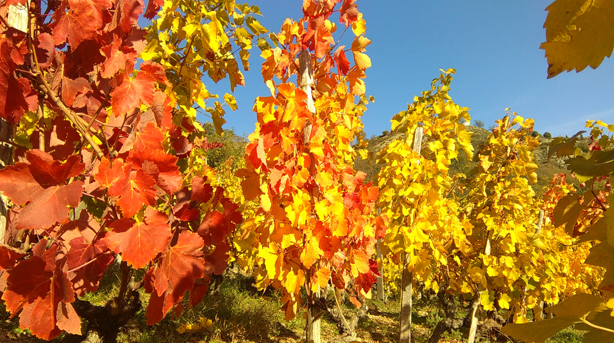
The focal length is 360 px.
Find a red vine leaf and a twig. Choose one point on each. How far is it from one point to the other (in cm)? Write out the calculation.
Red vine leaf: pixel (139, 237), depth ≈ 73.1 cm
Twig: pixel (89, 261), depth ≈ 76.1 cm
Gap across the image ≈ 13.3 cm
Depth gap = 76.1 − 73.1 = 3.0 cm
Total distance = √(gap across the image² + depth gap²) = √(13.3² + 3.0²) = 13.6 cm
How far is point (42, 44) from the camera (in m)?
0.813
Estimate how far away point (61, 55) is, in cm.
83.2
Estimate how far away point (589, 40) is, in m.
0.504
